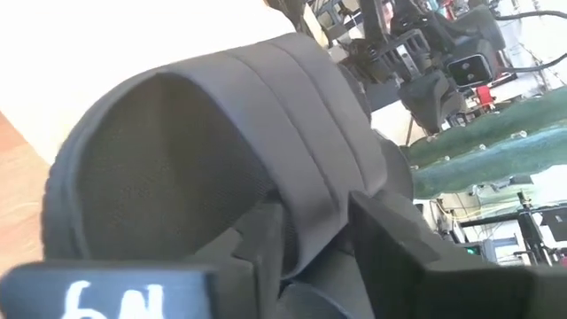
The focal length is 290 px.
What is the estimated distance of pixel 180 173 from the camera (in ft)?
0.349

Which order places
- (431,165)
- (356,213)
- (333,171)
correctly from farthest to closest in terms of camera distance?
(431,165)
(333,171)
(356,213)

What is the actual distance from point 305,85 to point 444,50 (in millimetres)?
409

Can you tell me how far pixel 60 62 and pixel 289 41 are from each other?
0.231 meters

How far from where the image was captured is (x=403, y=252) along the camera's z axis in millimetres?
64

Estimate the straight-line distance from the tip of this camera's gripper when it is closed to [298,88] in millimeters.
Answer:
47

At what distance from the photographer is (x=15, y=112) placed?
211 millimetres

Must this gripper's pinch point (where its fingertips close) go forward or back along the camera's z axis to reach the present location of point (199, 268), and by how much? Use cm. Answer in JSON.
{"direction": "back", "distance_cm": 7.3}

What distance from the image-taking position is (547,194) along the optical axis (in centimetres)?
408.6

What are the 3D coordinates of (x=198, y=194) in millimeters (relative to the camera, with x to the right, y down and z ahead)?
(-31, 13, 107)

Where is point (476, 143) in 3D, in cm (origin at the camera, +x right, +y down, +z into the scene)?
(19.0, -1.5, 28.0)

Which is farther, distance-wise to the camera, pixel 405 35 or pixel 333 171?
pixel 405 35

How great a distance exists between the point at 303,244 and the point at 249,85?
0.061m

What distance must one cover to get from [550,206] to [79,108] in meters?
5.333

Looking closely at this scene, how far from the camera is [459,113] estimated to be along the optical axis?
42.5cm

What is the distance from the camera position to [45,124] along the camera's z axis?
8.73 inches

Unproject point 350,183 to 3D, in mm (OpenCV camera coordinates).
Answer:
(29, 11, 123)

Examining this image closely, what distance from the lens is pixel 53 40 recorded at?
246 mm

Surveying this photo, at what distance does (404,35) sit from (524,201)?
518.2 cm

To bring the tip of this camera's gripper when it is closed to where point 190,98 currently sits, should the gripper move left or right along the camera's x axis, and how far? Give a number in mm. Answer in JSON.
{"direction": "left", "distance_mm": 42}

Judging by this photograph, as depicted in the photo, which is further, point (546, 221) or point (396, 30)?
point (546, 221)

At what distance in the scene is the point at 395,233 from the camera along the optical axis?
73 mm

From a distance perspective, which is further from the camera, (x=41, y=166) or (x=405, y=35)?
(x=405, y=35)

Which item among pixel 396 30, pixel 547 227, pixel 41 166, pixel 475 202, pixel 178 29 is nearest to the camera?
pixel 41 166

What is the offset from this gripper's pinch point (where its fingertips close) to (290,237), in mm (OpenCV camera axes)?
(-8, 11, -3)

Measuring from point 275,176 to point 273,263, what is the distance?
1.14 inches

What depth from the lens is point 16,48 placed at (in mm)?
224
